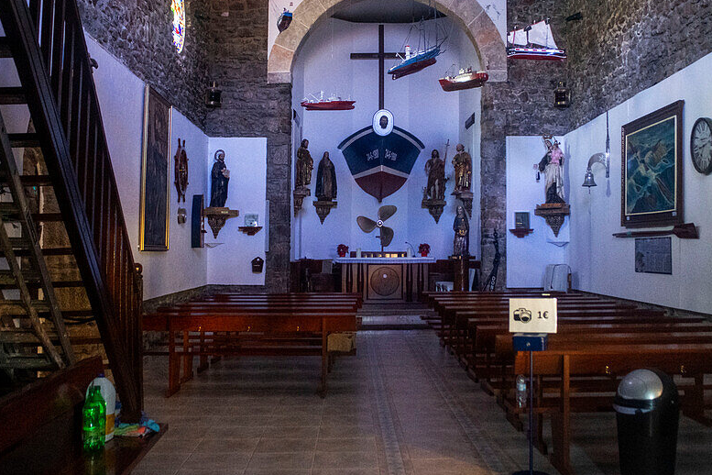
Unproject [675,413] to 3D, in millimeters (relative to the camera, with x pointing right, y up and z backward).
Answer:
(1701, -932, -3304)

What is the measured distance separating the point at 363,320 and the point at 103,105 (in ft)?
18.5

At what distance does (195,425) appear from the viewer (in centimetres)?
476

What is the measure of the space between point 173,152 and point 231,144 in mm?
2461

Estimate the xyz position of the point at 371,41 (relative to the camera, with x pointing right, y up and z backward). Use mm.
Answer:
(423, 5232, -16585)

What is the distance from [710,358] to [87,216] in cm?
376

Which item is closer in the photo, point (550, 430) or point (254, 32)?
point (550, 430)

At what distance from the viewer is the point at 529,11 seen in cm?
1216

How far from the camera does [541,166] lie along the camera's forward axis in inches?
472

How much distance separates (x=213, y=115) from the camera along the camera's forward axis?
1231cm

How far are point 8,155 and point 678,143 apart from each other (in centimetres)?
726

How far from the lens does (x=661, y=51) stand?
26.7 feet

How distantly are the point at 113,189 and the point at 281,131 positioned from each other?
28.1 feet

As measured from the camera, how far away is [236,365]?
24.4ft

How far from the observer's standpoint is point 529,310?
139 inches

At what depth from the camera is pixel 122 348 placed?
3917mm

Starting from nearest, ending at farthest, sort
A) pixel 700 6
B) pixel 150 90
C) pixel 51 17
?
1. pixel 51 17
2. pixel 700 6
3. pixel 150 90

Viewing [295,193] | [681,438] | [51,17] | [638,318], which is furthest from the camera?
[295,193]

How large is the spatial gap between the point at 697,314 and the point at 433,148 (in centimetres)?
1017

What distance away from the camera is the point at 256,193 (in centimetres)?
1237

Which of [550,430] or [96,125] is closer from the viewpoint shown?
[96,125]

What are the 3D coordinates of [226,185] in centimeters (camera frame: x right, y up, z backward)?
(-246, 99, -1201)
